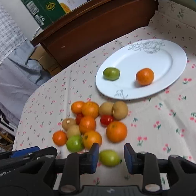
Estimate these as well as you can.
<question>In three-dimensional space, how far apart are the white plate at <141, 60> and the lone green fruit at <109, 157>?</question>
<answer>9.1 inches</answer>
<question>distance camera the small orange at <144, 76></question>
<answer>9.3 inches</answer>
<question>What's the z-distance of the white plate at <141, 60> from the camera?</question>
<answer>12.3 inches</answer>
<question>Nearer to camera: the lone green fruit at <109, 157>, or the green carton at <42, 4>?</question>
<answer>the lone green fruit</answer>
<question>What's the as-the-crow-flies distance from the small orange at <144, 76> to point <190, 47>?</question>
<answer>6.1 inches</answer>
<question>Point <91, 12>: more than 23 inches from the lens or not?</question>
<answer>no</answer>
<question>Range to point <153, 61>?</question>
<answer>11.3 inches</answer>
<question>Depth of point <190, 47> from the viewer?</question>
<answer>10.4 inches</answer>
